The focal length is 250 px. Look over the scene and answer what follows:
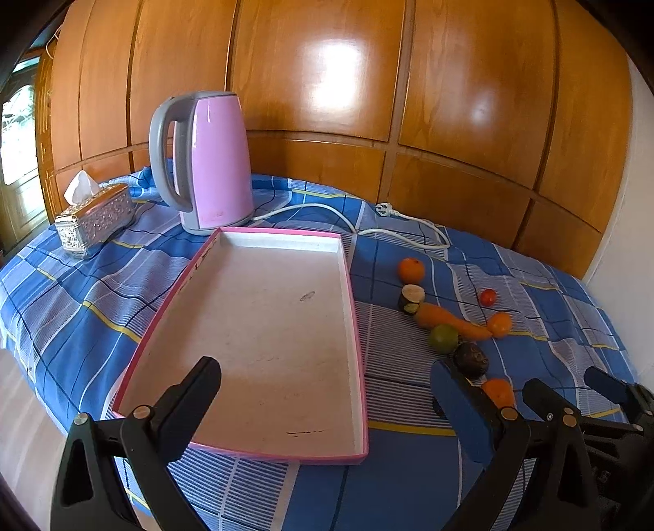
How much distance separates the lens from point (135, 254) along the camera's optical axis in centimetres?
33.4

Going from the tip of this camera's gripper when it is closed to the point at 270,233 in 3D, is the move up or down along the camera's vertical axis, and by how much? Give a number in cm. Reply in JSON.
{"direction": "up", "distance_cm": 10.9}

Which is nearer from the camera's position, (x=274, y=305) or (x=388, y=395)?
(x=388, y=395)

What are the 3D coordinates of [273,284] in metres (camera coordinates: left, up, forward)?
(0.063, 0.001, 0.300)

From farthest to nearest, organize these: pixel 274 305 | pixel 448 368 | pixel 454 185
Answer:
1. pixel 454 185
2. pixel 274 305
3. pixel 448 368

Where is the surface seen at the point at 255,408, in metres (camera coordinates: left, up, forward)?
(0.055, -0.097, 0.175)

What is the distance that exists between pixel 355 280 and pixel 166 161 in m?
0.314

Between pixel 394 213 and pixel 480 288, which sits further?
pixel 394 213

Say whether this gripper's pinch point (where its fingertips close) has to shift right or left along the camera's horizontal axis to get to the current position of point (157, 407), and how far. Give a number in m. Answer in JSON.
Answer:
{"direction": "left", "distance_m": 0.056}

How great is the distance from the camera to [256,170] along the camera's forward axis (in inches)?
21.13

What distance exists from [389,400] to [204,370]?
16.2 cm

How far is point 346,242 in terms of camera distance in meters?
0.386

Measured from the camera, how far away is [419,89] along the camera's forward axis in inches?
14.56

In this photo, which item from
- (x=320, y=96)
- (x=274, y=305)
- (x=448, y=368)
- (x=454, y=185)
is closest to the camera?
(x=448, y=368)

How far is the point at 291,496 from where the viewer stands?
0.126 m

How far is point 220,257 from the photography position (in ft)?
1.082

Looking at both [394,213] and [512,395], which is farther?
[394,213]

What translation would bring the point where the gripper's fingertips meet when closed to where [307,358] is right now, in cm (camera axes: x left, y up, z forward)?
(1.5, -3.2, 9.1)

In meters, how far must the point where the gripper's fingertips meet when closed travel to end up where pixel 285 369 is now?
0.094

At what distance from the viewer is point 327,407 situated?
18.4cm

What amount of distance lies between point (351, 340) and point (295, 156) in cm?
44.8

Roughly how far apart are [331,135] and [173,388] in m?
0.540

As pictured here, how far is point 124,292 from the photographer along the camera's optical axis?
0.848ft

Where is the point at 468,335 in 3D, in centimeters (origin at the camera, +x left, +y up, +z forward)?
(-16.6, -5.9, 25.4)

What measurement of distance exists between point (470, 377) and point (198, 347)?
27.1 cm

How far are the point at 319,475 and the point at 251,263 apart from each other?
0.267 m

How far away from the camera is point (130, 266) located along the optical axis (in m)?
0.307
